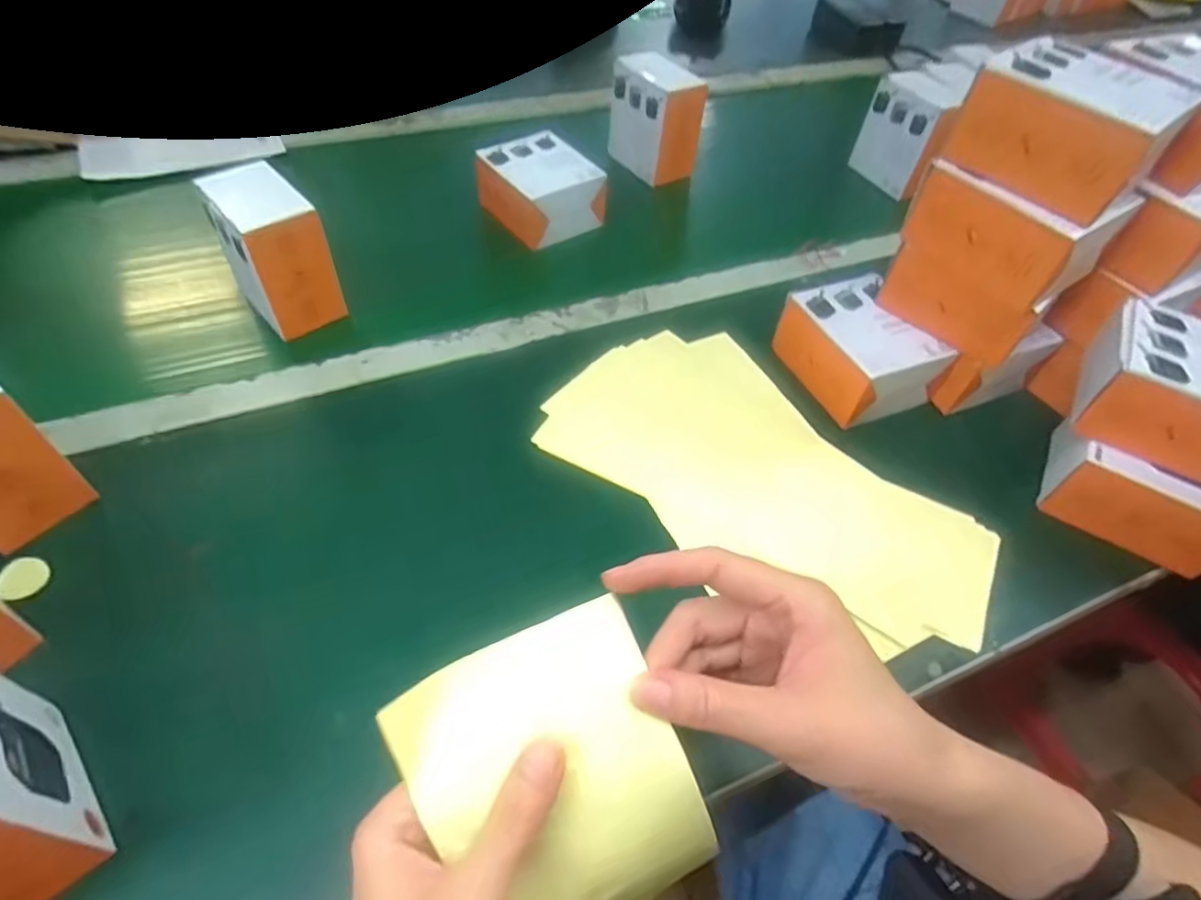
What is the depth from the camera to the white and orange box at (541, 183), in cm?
71.0
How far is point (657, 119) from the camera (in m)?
0.74
